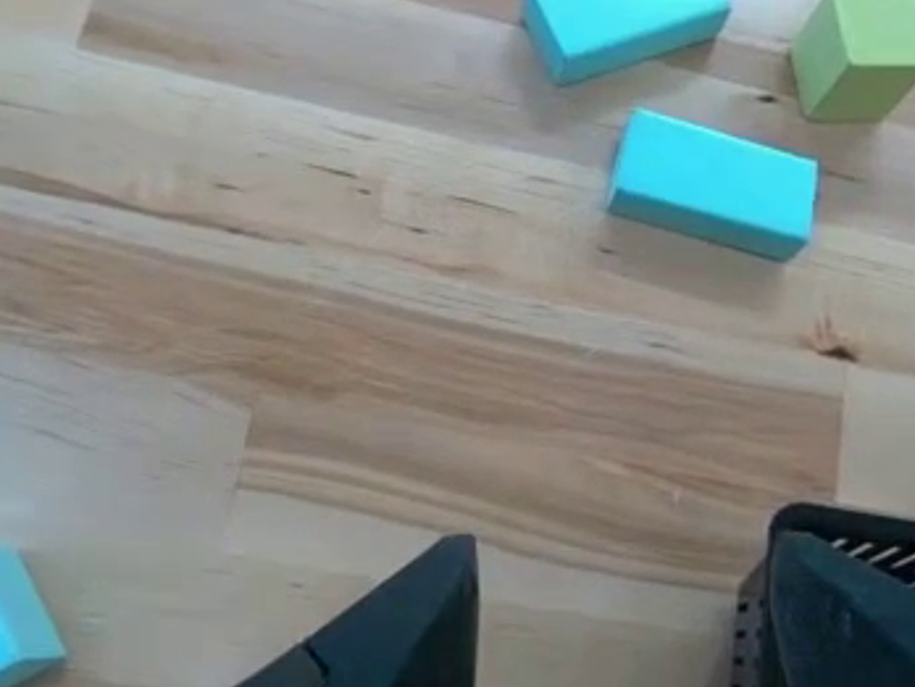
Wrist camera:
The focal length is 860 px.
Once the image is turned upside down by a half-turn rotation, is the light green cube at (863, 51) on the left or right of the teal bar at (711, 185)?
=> Left
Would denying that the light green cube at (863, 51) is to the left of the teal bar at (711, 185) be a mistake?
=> No
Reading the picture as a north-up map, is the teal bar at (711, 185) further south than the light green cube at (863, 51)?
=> Yes
